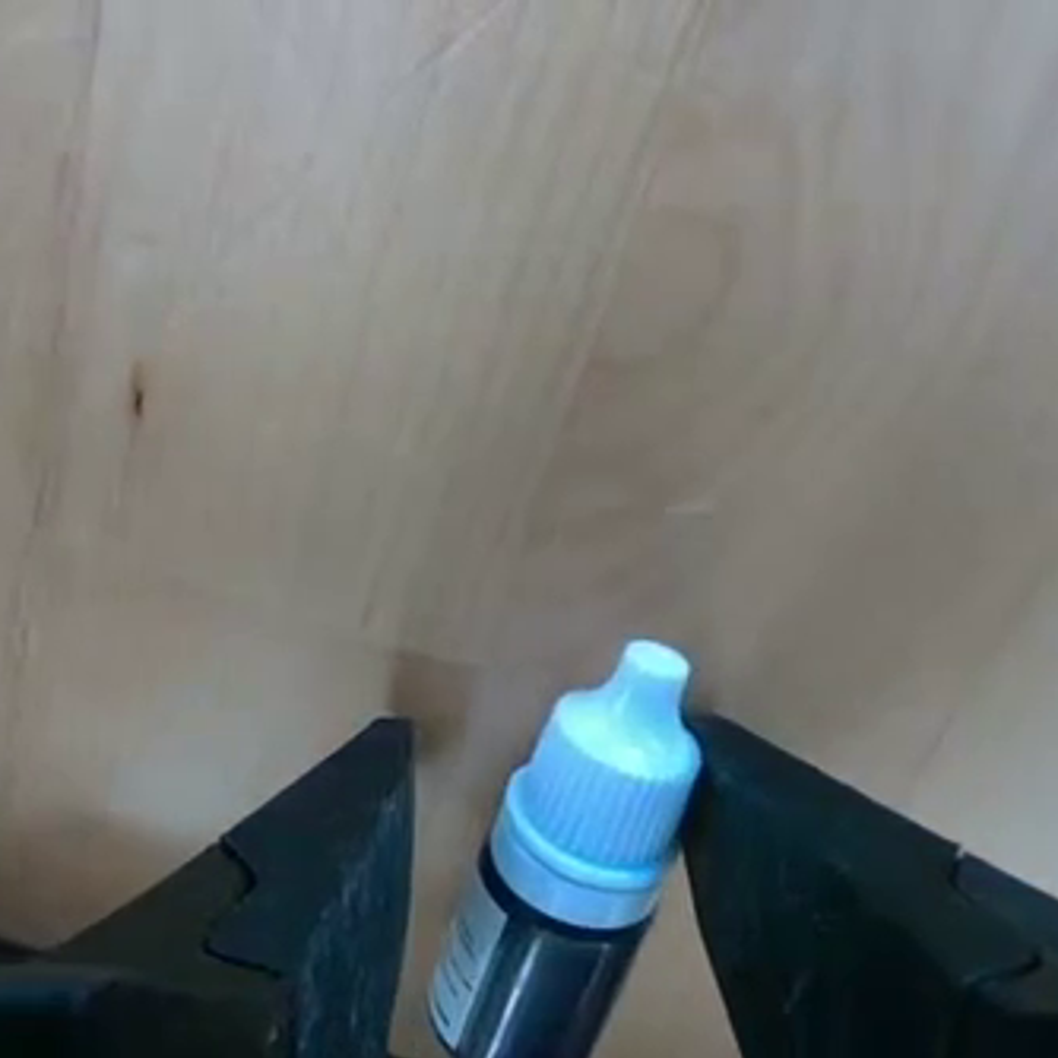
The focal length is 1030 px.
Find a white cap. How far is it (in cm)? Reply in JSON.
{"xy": [600, 787], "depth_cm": 9.3}
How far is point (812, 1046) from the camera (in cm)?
7.3
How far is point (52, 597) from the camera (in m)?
0.106
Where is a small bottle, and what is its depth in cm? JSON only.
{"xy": [581, 850], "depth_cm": 9.5}
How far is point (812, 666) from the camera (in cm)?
10.0
